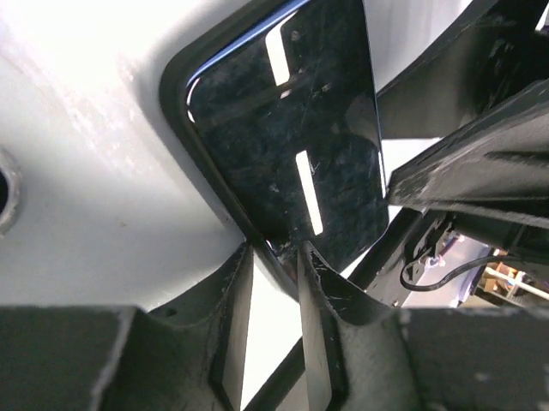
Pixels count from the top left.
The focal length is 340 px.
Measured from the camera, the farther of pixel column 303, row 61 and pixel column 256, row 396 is pixel column 256, row 396.
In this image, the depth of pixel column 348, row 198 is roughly 163 millimetres.
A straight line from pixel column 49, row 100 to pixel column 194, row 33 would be 44 millimetres long.
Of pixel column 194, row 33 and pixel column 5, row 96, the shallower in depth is pixel column 5, row 96.
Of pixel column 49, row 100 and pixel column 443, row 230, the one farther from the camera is pixel column 443, row 230.
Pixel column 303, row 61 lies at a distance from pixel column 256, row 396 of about 215 millimetres.
